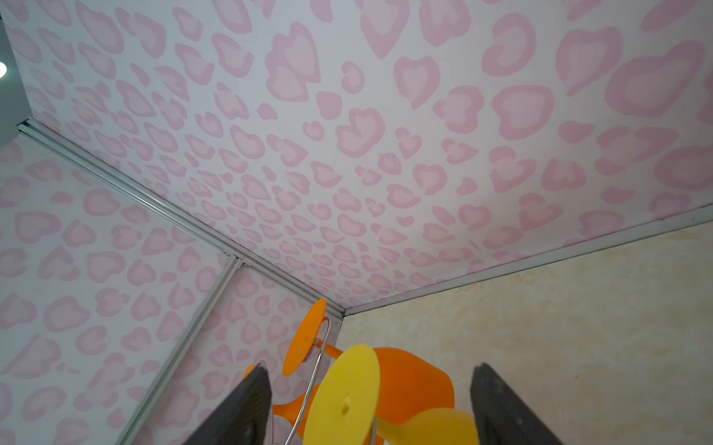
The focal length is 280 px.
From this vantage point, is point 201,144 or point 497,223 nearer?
point 497,223

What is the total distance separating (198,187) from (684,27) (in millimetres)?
846

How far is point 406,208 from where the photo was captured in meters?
0.533

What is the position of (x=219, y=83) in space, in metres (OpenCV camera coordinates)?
(-0.226, -0.216, 0.470)

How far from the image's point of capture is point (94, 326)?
65.9 centimetres

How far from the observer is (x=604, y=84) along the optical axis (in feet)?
0.965

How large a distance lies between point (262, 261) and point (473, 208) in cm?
66.5

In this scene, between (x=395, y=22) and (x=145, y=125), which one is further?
(x=145, y=125)

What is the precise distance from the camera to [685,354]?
0.283 m

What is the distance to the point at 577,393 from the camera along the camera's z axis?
340 millimetres

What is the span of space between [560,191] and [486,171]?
11.1 centimetres

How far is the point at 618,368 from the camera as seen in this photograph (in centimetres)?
32.1

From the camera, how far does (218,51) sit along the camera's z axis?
0.430 metres

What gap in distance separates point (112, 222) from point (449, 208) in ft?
2.726

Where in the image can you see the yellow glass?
(342, 406)

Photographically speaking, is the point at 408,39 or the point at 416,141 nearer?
the point at 408,39

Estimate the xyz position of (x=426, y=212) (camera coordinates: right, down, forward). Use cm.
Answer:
(13.5, -1.7, 52.2)

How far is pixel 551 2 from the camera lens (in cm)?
26.4
